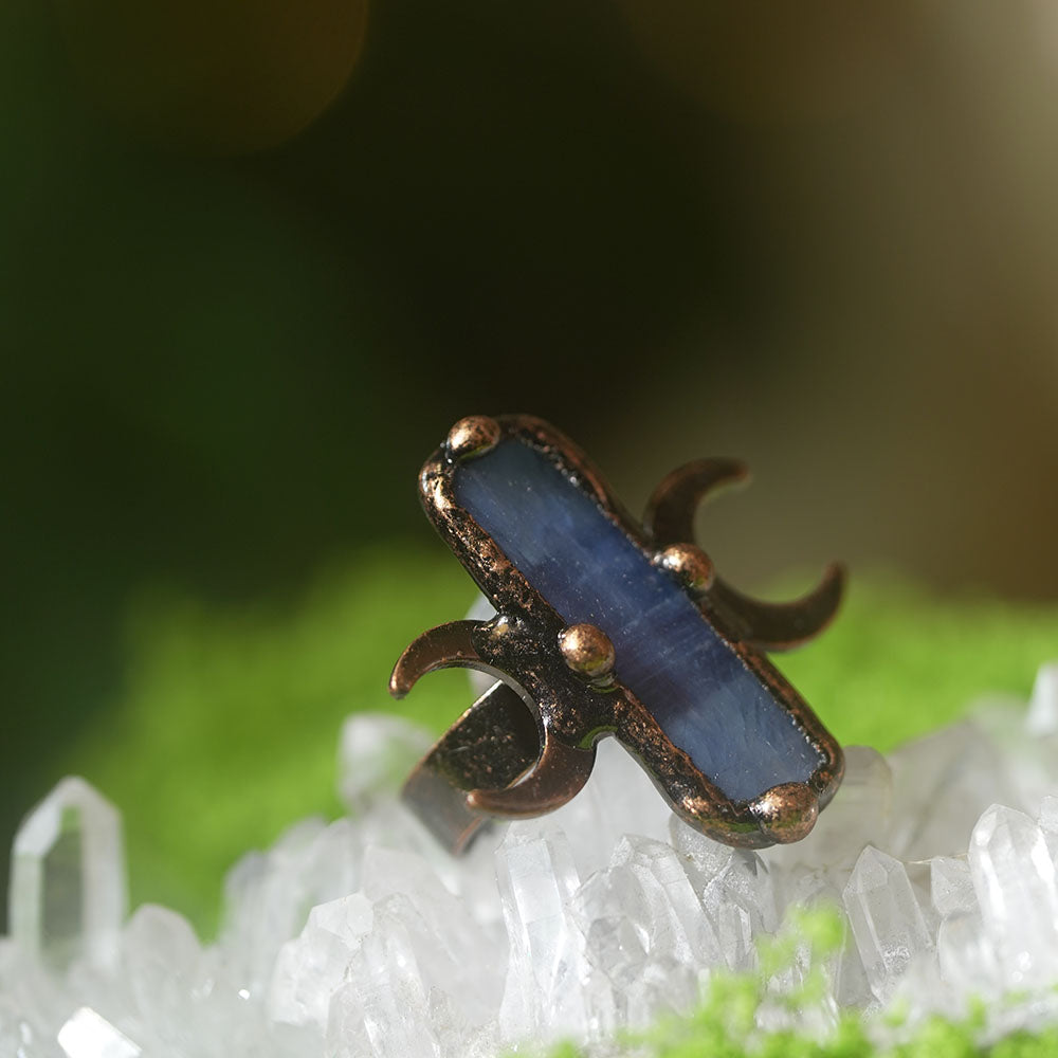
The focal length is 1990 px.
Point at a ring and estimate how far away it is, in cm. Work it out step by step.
Location: (608, 650)
Edge pixels: (421, 478), (808, 827)
Apparent span = √((808 − 421)² + (827 − 478)²) = 521 px
Real span ≈ 3.0 cm
Distance from the camera = focal length × real span ÷ apparent span = 1990 × 3.0 ÷ 521 = 11.5 cm
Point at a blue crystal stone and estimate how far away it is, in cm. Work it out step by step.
Location: (635, 619)
Edge pixels: (479, 457), (787, 781)
Apparent span = √((787 − 479)² + (781 − 457)²) = 447 px
Real span ≈ 2.6 cm
Distance from the camera = focal length × real span ÷ apparent span = 1990 × 2.6 ÷ 447 = 11.6 cm
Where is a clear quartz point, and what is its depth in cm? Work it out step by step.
Location: (541, 937)
Edge pixels: (536, 838), (545, 1031)
Apparent span = √((545 − 536)² + (1031 − 838)²) = 193 px
Real span ≈ 1.1 cm
Distance from the camera = focal length × real span ÷ apparent span = 1990 × 1.1 ÷ 193 = 11.3 cm
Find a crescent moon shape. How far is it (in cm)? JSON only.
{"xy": [782, 614], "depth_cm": 12.5}
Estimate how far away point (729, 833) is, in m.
0.111
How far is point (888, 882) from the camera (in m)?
0.112
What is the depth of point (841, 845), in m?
0.121
